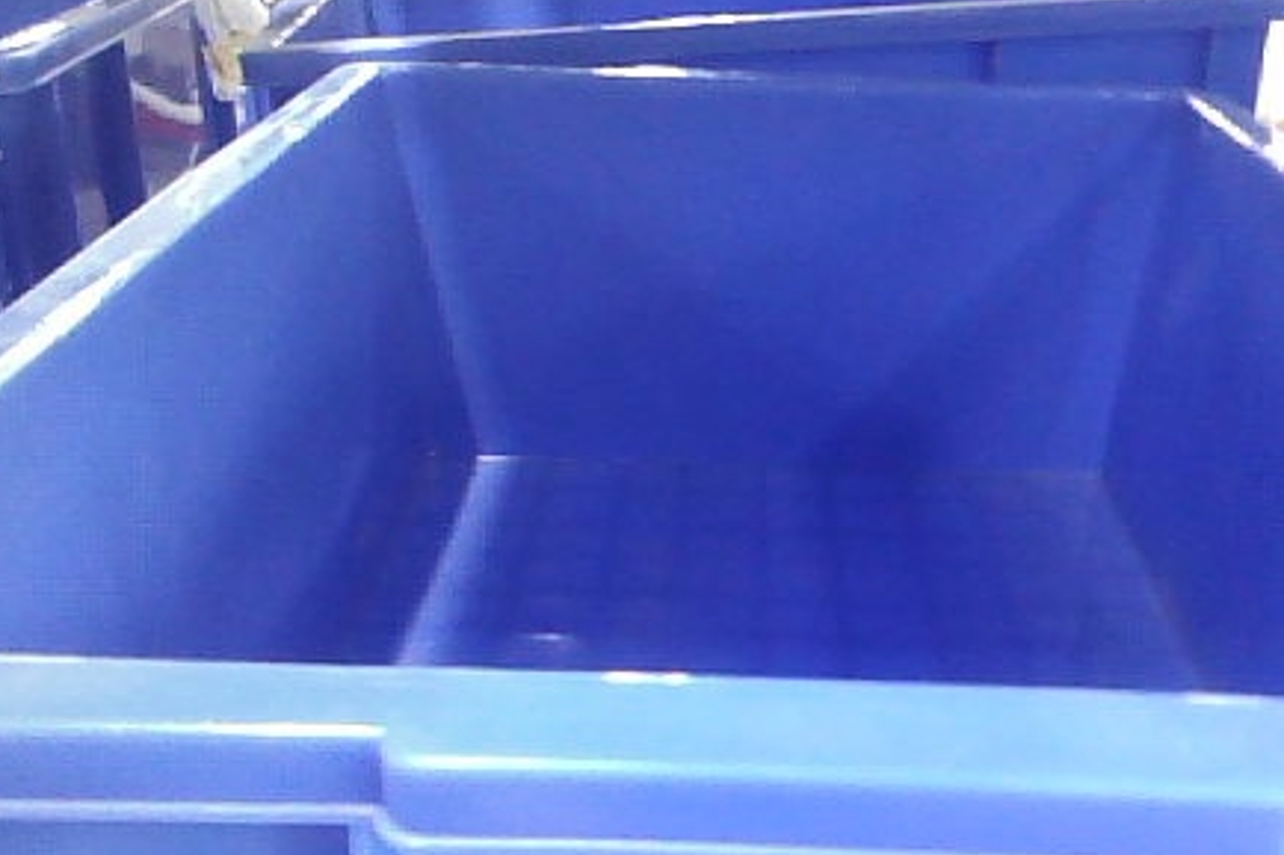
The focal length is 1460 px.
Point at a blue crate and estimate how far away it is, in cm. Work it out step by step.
Location: (965, 19)
Edge pixels: (264, 35), (1264, 29)
Size in the image = √((1264 - 264)² + (35 - 29)²) = 1000 px
Real size ≈ 44.3 cm
Distance from the camera = focal length × real size / size in the image = 1460 × 44.3 / 1000 = 64.7 cm
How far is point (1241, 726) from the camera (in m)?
0.199
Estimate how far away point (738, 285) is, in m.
0.626
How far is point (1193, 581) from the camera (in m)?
0.536
